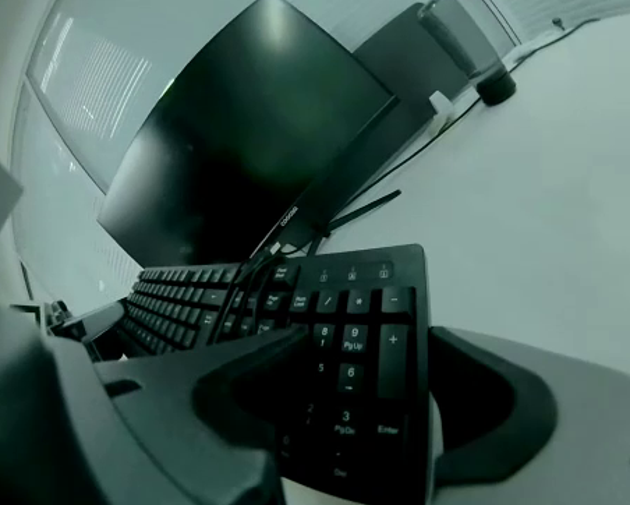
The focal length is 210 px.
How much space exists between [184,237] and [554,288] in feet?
1.735

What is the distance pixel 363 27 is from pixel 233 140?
42.2 cm

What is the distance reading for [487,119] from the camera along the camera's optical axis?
0.720ft

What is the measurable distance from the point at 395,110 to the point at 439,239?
1.225 feet

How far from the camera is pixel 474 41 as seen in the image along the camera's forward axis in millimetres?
160

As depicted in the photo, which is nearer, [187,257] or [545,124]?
[545,124]

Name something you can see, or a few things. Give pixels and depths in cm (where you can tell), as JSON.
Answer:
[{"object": "keyboard", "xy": [357, 380]}, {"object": "monitor", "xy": [240, 129], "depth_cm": 34.5}, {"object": "cup", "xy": [492, 87], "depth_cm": 19.5}]

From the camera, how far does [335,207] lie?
52.7 cm

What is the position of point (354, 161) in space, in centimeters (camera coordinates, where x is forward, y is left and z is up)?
(46.3, -8.9, 21.6)

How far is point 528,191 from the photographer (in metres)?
0.120

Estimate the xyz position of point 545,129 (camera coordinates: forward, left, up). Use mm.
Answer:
(117, -245, 130)

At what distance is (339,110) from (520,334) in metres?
0.404

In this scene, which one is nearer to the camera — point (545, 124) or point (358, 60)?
point (545, 124)

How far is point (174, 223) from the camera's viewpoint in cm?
40.3

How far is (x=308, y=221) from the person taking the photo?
1.682ft

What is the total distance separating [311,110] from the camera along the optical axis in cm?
33.2

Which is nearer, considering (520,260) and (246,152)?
(520,260)

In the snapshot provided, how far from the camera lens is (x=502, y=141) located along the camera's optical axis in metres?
0.173
